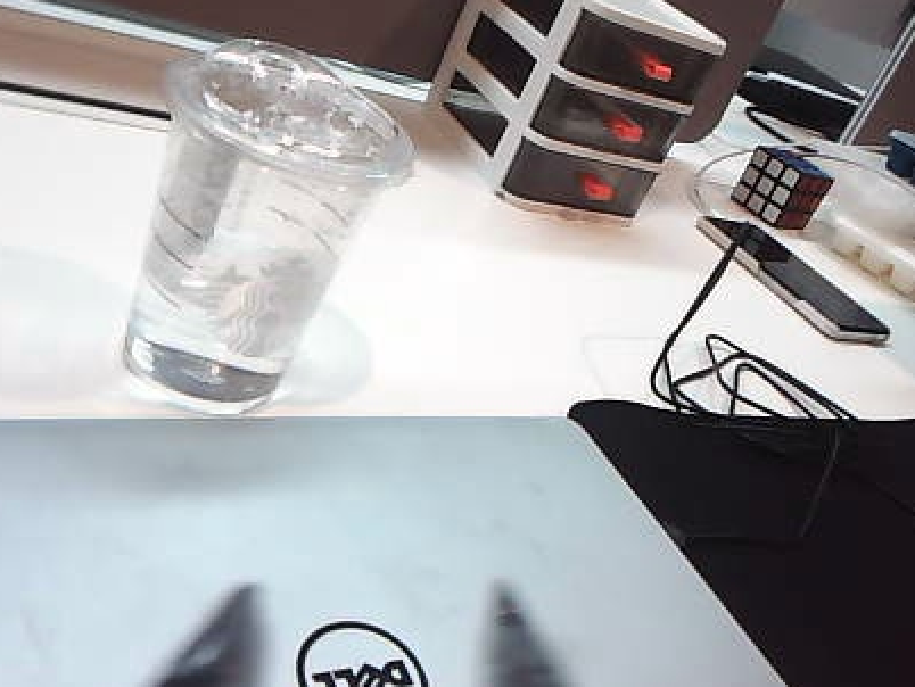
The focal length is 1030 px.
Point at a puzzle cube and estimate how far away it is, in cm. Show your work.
Location: (784, 187)
Opposite edges: (748, 166), (815, 208)
Apparent size = √((815 - 748)² + (208 - 166)²) = 79 px
Physical size ≈ 7.2 cm
Distance = focal length · physical size / apparent size = 1030 · 7.2 / 79 = 93.9 cm
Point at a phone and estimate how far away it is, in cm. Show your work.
Location: (829, 310)
Opposite edges: (710, 216), (871, 342)
Apparent size = √((871 - 710)² + (342 - 216)²) = 204 px
Physical size ≈ 16.8 cm
Distance = focal length · physical size / apparent size = 1030 · 16.8 / 204 = 84.8 cm
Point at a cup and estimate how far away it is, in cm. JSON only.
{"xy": [278, 153], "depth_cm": 34.5}
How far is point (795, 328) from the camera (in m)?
0.75
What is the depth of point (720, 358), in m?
0.64
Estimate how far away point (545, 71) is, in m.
0.71
